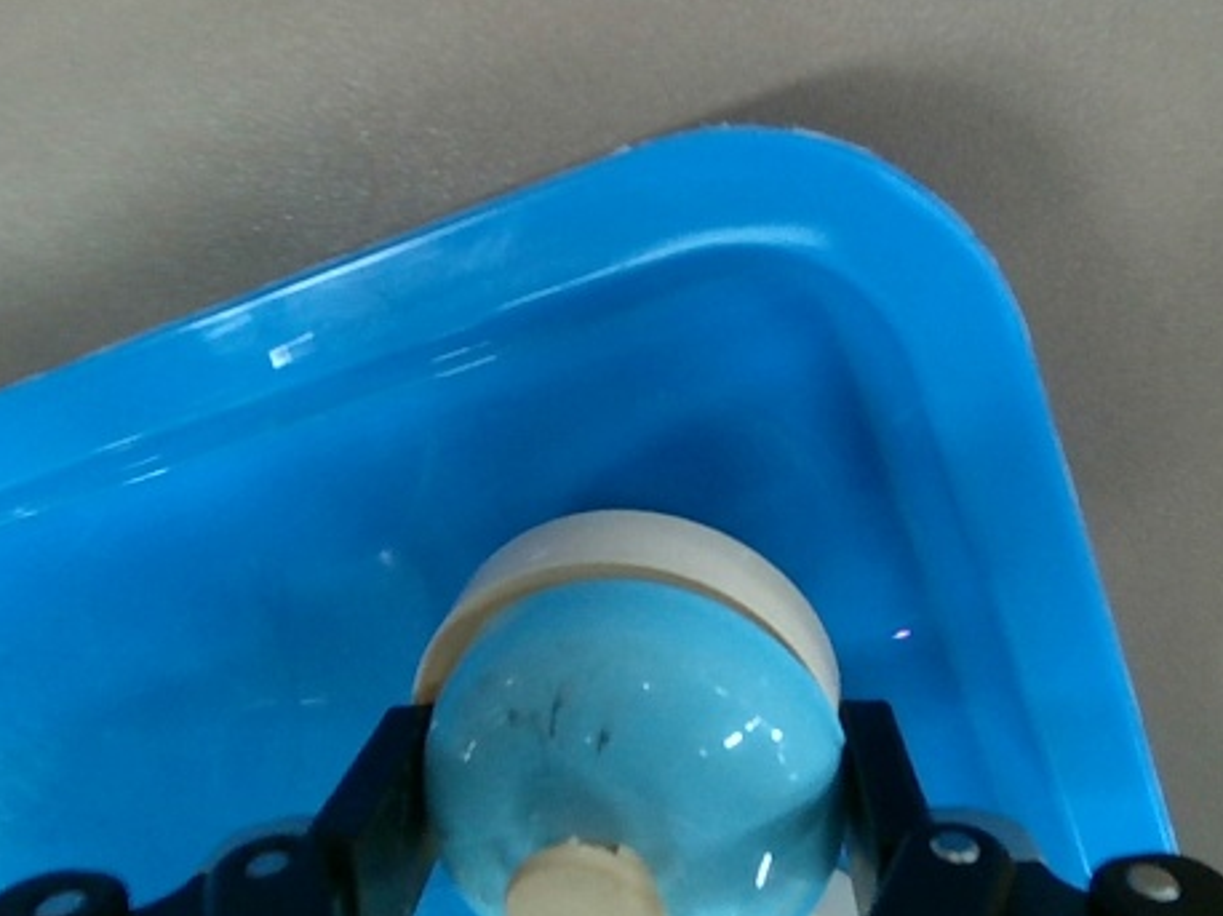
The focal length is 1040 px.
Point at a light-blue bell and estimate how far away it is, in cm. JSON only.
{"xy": [623, 741], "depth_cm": 12.1}
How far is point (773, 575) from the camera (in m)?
0.145
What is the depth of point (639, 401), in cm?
16.6
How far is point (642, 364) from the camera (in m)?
0.164
